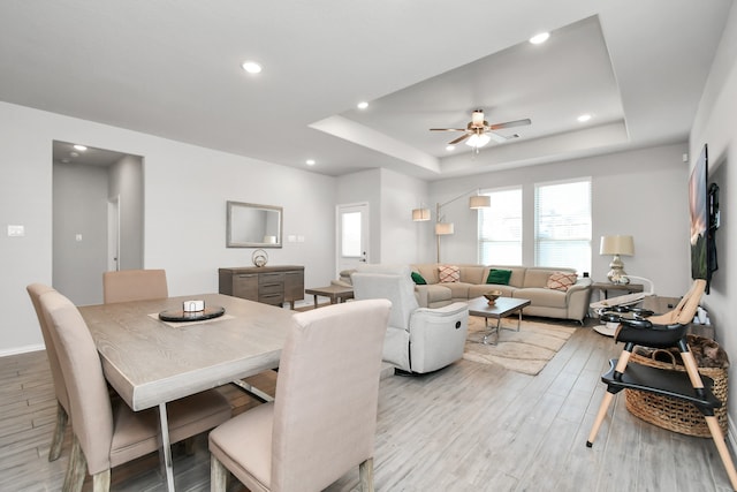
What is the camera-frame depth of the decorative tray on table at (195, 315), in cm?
189.6
